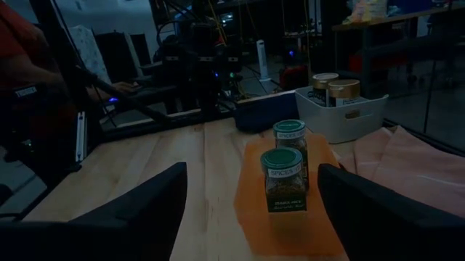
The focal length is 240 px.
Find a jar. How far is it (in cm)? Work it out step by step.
Location: (281, 159)
Edges: (280, 148), (287, 211)
Span in the image = √((287 − 280)² + (211 − 148)²) = 63 px
True span ≈ 6.8 cm
Distance from the camera = focal length × true span ÷ span in the image = 240 × 6.8 ÷ 63 = 25.9 cm
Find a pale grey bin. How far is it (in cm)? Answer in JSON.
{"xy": [325, 119], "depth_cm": 47.0}
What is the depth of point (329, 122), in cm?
46.6
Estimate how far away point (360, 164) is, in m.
0.379
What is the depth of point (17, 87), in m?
0.737
